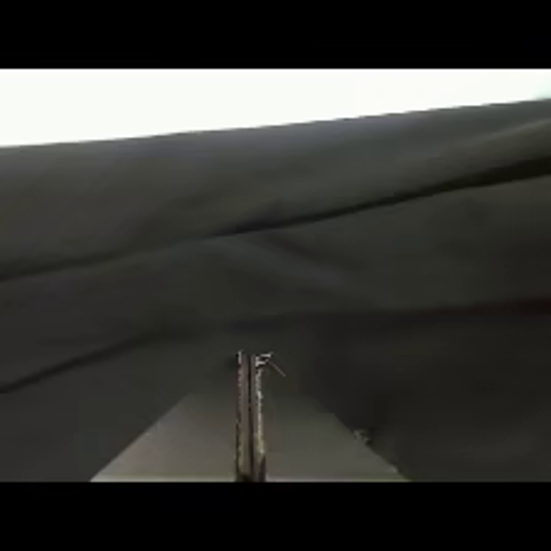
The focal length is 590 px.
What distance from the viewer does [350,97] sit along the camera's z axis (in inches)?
12.84

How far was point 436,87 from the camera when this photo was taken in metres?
0.36

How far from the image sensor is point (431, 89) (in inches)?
14.02
